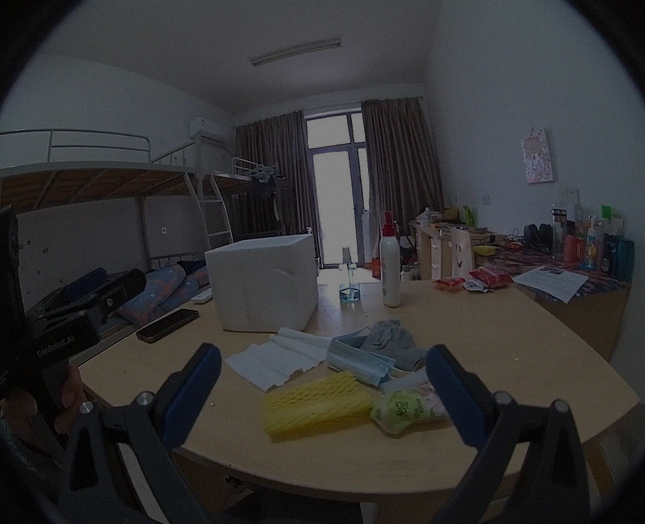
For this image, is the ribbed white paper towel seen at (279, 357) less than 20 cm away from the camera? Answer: no
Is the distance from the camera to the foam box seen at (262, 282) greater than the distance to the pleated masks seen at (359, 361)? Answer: yes
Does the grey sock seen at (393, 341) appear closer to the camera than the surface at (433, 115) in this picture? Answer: yes
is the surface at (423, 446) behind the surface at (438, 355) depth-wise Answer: yes
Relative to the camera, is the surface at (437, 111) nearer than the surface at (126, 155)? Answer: no
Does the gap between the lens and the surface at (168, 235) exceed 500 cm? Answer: no
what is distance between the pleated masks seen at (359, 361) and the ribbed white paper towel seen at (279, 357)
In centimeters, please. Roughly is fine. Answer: Roughly 13 cm in a straight line.
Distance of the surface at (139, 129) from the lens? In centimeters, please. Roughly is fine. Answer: It's about 191 cm away.
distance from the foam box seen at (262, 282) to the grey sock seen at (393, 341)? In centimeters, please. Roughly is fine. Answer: Somewhere around 24 cm.
